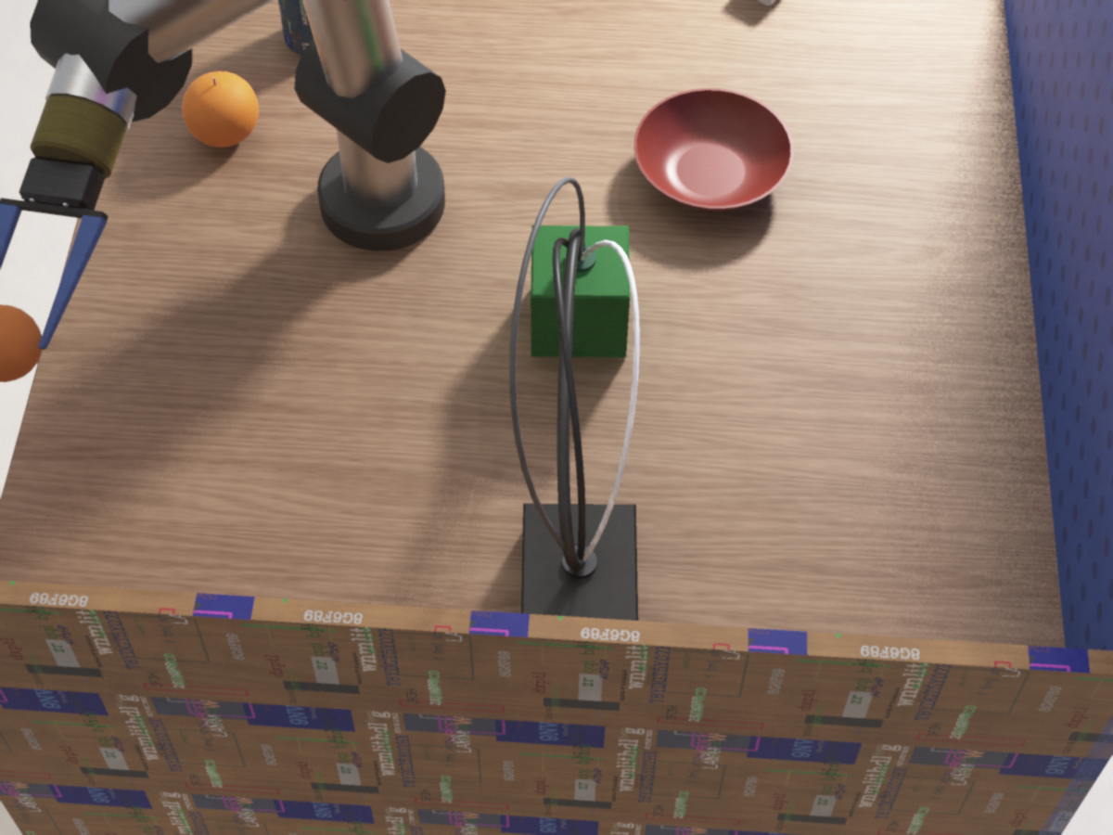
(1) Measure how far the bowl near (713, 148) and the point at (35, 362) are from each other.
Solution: 0.7 meters.
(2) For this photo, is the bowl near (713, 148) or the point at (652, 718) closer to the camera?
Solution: The point at (652, 718).
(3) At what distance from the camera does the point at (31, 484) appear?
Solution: 1.7 meters.
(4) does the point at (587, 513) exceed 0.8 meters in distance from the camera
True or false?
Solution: True.
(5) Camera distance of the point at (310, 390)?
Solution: 1.8 meters.
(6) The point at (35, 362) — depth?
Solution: 1.5 meters.
